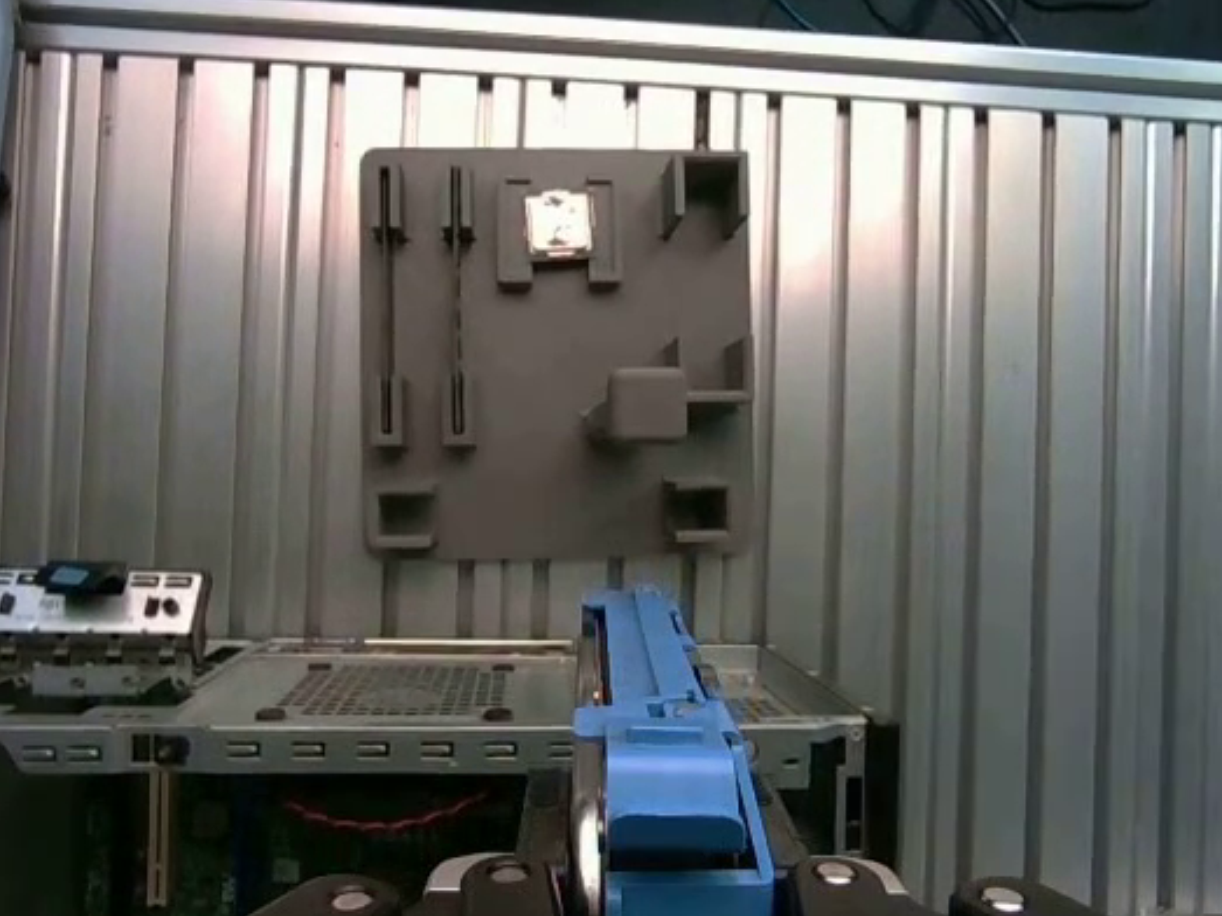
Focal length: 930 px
Q: the grey fixture plate how wide
Tell me briefly.
A: Somewhere near 20.1 cm.
Q: How far from the camera would you say the disk is? Tell me briefly.
A: Looks like 12.0 cm.
Q: Please give distance of the disk at pixel (660, 783) from the grey fixture plate at pixel (545, 354). Tell me briefly.
A: 38.4 cm
